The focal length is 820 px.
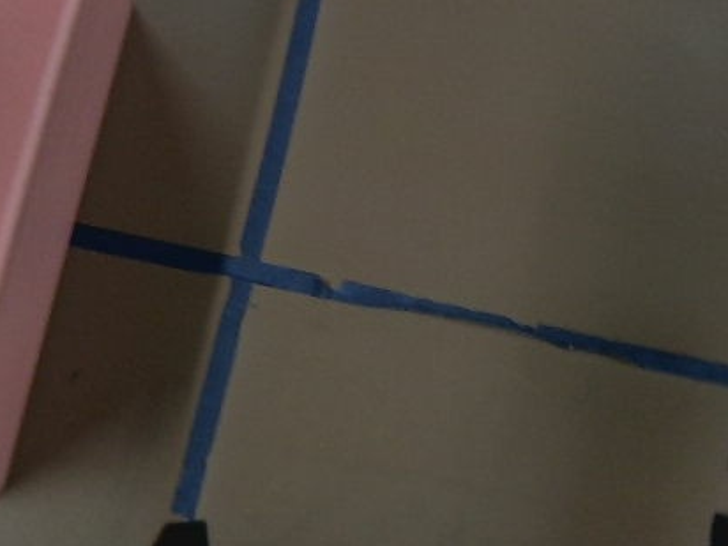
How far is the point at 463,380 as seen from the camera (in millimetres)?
354

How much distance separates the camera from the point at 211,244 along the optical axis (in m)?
0.346

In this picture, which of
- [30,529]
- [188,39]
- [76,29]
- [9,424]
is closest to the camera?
[76,29]

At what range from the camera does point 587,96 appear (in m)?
0.370

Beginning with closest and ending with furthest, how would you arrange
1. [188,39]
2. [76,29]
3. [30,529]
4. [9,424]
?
1. [76,29]
2. [9,424]
3. [30,529]
4. [188,39]

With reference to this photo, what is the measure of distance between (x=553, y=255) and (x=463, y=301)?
0.046 m

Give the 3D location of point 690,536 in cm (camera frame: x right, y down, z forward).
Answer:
(14.3, 11.5, 35.9)

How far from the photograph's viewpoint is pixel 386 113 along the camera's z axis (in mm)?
359

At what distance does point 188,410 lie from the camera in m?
0.340

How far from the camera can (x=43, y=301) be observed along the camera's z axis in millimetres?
312

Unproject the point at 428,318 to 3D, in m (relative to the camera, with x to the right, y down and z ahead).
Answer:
(0.028, 0.020, 0.354)

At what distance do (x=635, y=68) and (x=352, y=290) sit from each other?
0.551 feet

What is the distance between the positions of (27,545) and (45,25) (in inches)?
8.26

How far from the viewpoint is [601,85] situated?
0.372m

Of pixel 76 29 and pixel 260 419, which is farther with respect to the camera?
pixel 260 419

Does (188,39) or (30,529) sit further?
(188,39)

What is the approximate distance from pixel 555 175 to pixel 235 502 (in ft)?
0.643

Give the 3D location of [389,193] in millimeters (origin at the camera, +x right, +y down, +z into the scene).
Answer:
(11, -35, 356)

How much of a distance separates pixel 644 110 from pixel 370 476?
206 mm

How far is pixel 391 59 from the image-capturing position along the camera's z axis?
361mm

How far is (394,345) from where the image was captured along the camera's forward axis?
0.352 m

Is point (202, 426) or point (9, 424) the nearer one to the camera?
point (9, 424)

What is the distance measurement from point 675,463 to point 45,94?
29.3 cm
